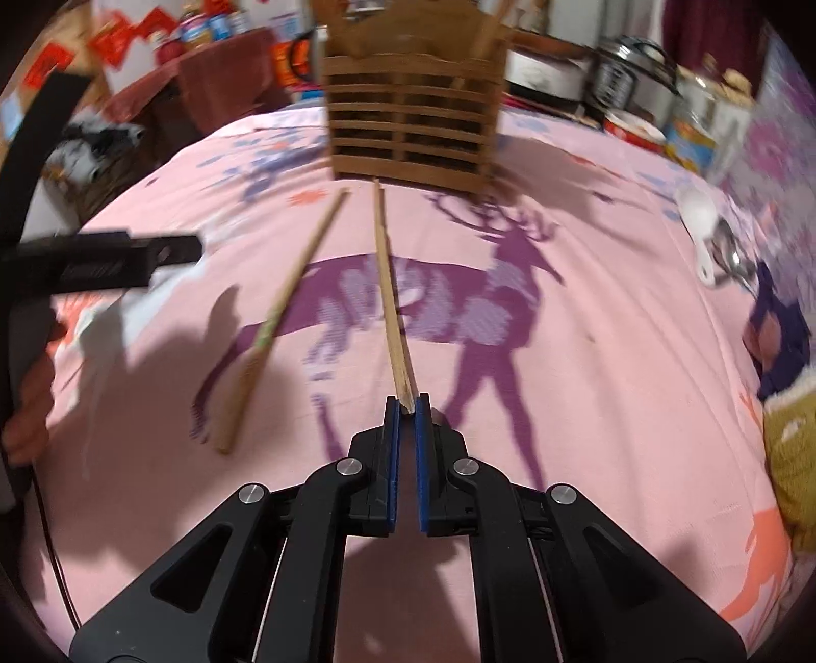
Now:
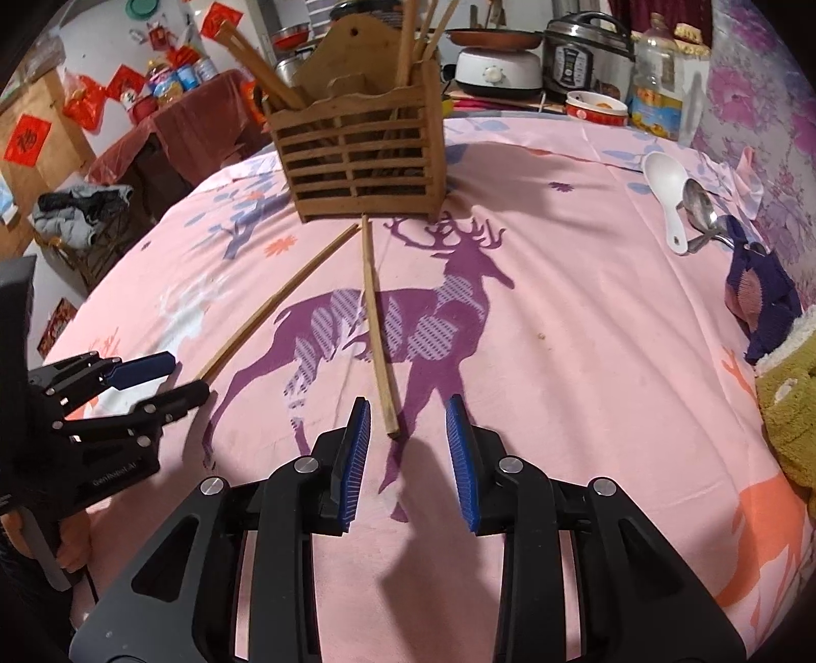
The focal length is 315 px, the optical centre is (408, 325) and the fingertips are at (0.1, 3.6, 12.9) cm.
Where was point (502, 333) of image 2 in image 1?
[555, 329]
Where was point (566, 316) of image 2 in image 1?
[618, 323]
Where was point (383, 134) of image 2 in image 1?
[444, 101]
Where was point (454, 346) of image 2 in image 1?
[507, 333]
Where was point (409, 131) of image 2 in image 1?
[473, 104]
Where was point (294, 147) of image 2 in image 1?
[344, 96]
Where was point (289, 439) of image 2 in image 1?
[312, 419]
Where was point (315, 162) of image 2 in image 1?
[362, 117]
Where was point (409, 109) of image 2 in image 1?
[479, 83]
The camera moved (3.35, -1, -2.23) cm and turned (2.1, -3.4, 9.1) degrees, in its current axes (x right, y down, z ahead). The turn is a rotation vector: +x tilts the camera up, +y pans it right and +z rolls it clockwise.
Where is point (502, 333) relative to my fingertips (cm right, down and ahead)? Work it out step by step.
In image 1: (555, 329)
Lens distortion: too large to triangulate
Depth by eye ≈ 17.0 cm
Right of the camera = (x - centre x) × depth / focal length = (502 - 408) × 17.0 / 315 = 5.1 cm
Down from the camera = (y - centre y) × depth / focal length = (333 - 325) × 17.0 / 315 = 0.4 cm
Offset = (right, down, depth) - fingertips = (5.1, 0.4, 17.0) - (0.1, 3.6, 12.9) = (5.0, -3.2, 4.1) cm
Between the fingers? no
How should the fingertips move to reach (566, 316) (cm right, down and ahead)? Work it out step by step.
In image 1: (618, 323)
Lens distortion: too large to triangulate
Depth by eye ≈ 16.9 cm
Right of the camera ≈ 9.3 cm
Down from the camera ≈ -0.5 cm
Offset = (right, down, depth) - fingertips = (9.3, -0.5, 16.9) - (0.1, 3.6, 12.9) = (9.2, -4.1, 4.0) cm
Between the fingers? no
